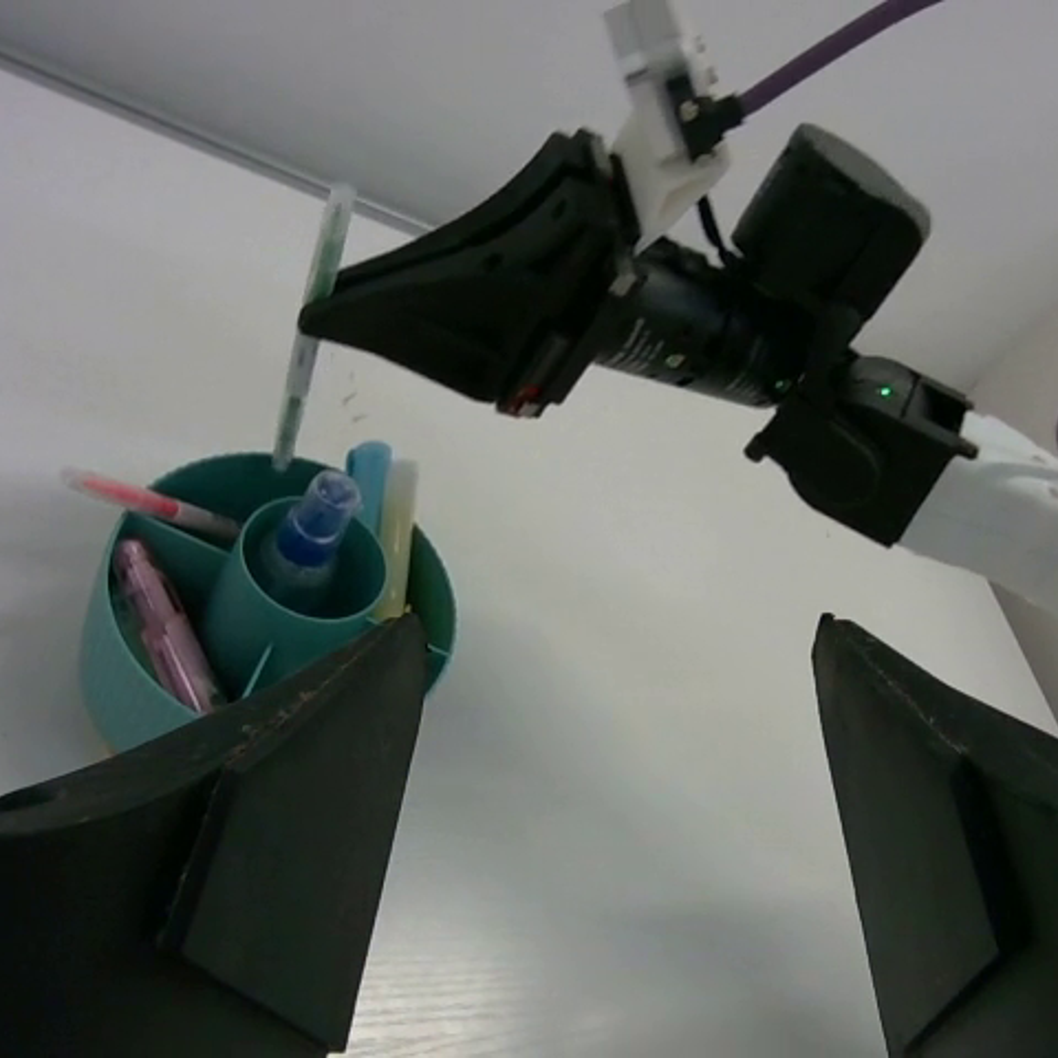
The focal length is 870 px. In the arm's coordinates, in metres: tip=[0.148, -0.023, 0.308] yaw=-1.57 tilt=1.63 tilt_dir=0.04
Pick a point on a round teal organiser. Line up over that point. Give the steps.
Round teal organiser: at (258, 640)
Where the gripper would land: (178, 1041)
Gap right in the image: about -0.034 m (measured in the arm's xy plane; from this camera angle, the point appears right of the landing spot)
Gap up in the image: about 0.121 m
Image right, in the arm's axes = (cos(yaw), sin(yaw)) = (cos(-1.57), sin(-1.57)) = (0.001, -1.000)
Image up, in the arm's axes = (-sin(yaw), cos(yaw)) = (1.000, 0.001)
Move = gap right * image right + gap up * image up = -0.034 * (0.001, -1.000) + 0.121 * (1.000, 0.001) = (0.121, 0.034) m
Target = tip + move = (0.148, -0.023) + (0.121, 0.034) = (0.269, 0.011) m
Distance to move = sqrt(0.121^2 + 0.034^2) = 0.126 m
Lined up to begin with (within 0.02 m)? 0.126 >= 0.02, so no
